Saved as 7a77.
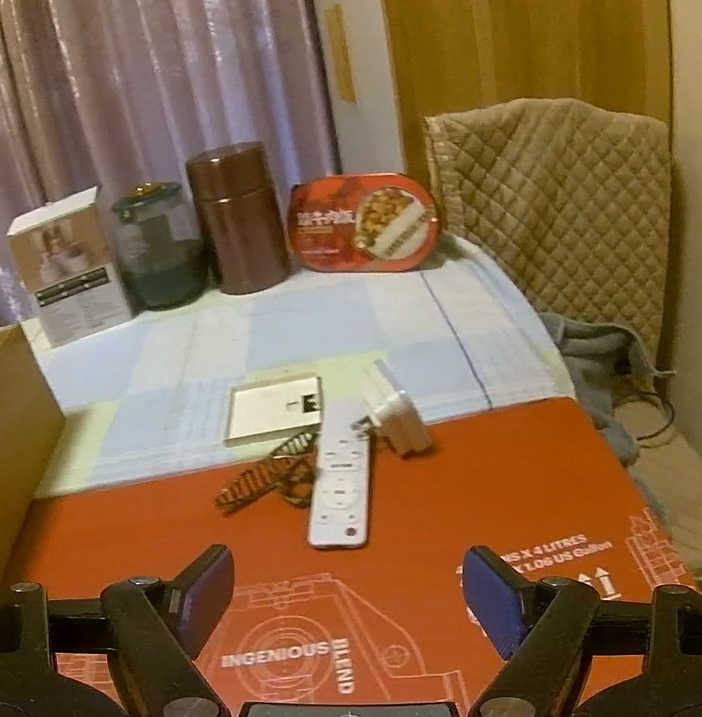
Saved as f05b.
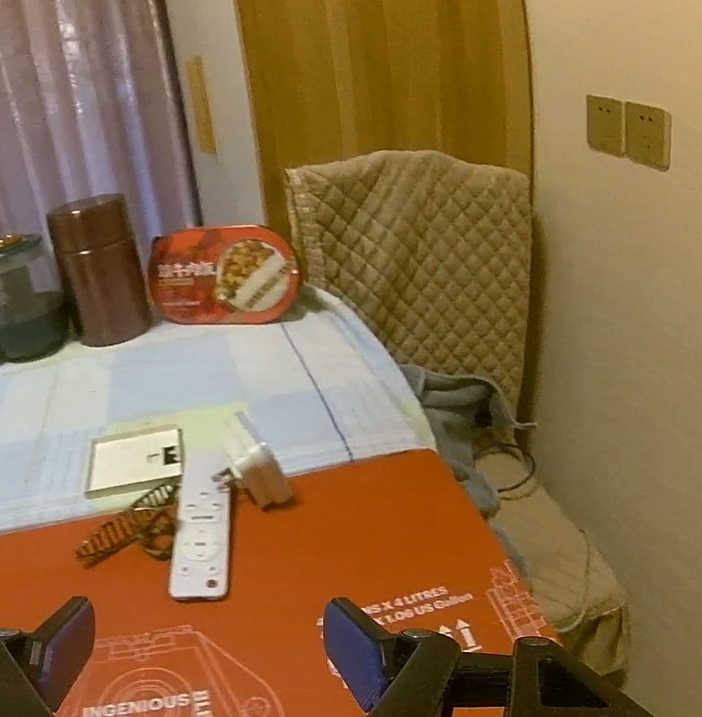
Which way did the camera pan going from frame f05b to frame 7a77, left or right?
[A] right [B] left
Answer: B
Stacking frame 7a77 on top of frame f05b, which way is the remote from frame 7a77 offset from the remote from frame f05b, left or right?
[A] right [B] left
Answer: A
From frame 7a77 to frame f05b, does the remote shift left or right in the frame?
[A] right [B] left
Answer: B
